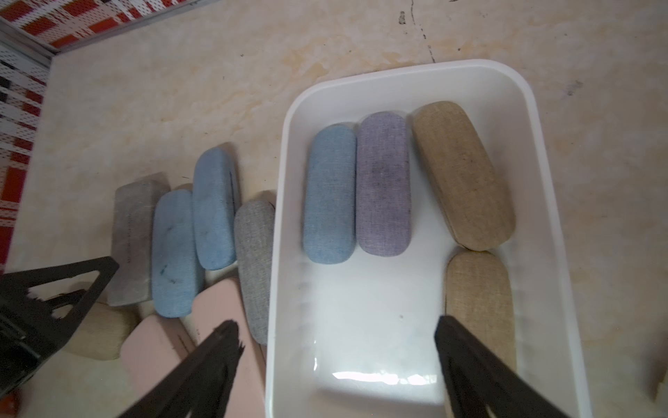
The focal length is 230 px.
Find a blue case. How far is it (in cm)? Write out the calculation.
Location: (214, 180)
Opposite edges: (214, 147), (218, 269)
Size in pixels = √((218 - 214)² + (269 - 147)²) = 122 px
True size ≈ 16.3 cm
Depth = focal length · true size / size in pixels = 230 · 16.3 / 122 = 30.7 cm
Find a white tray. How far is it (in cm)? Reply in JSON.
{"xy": [353, 363], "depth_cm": 26.5}
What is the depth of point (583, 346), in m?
0.231
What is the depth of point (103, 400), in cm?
32.4
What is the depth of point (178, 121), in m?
0.413
